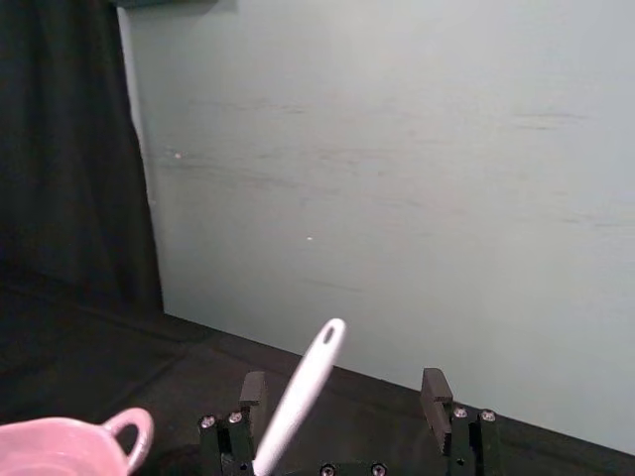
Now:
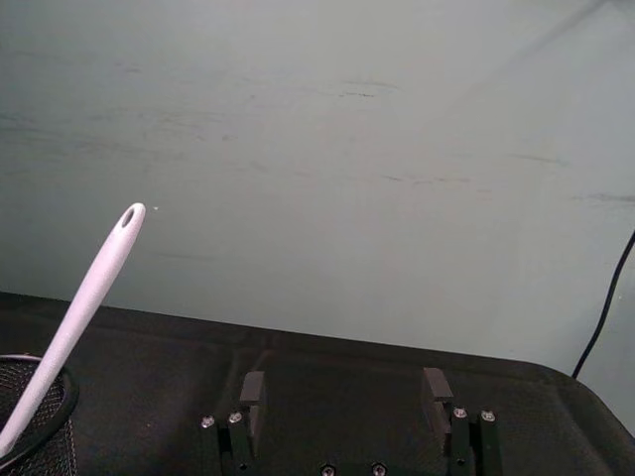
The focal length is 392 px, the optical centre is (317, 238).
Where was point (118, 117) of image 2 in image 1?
[282, 155]
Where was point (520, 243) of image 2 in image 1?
out of view
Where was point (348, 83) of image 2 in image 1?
[522, 115]
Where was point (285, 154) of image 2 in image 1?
[443, 190]
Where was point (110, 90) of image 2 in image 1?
[276, 131]
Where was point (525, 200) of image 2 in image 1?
out of view
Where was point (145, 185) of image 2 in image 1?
[302, 218]
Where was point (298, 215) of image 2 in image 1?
[454, 254]
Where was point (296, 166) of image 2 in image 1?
[455, 203]
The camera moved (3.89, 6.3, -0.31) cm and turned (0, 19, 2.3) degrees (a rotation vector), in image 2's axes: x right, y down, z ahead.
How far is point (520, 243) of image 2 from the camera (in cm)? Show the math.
Same point in image 1: out of view, so can't triangulate
Depth by eye: about 67.4 cm
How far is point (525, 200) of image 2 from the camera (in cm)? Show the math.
Same point in image 1: out of view, so can't triangulate
Depth by eye: about 65.0 cm
